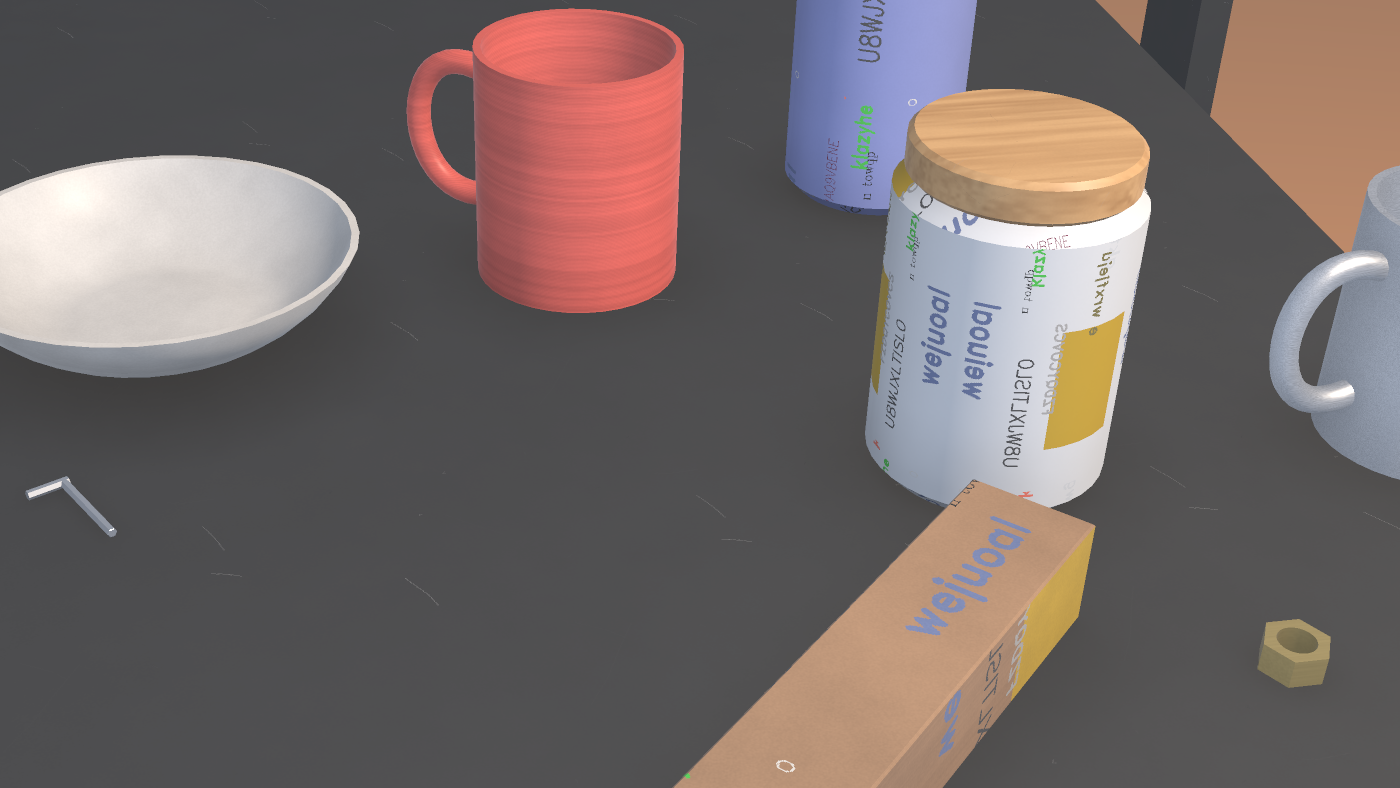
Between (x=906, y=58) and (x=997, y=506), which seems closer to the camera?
(x=997, y=506)

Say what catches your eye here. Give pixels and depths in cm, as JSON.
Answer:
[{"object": "bowl", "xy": [164, 262], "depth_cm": 75.0}]

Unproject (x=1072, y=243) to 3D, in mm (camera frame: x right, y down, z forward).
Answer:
(115, -46, 571)

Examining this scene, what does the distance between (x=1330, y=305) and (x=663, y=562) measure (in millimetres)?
334

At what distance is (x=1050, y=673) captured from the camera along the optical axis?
1.842ft

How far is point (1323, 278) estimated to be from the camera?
62.7 centimetres

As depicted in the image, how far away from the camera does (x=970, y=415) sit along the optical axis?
1.983 feet

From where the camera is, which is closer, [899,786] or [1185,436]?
[899,786]

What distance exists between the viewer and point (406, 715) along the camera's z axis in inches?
21.02

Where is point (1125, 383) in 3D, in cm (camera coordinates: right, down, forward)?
(16.3, -0.4, 70.9)

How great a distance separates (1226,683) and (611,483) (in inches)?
8.38

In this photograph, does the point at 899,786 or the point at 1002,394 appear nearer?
the point at 899,786

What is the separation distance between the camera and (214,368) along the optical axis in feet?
2.266

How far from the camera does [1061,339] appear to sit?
0.588 meters

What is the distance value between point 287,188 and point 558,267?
120 mm

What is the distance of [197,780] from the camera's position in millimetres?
508

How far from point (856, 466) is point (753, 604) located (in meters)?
0.089

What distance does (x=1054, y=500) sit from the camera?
2.050ft
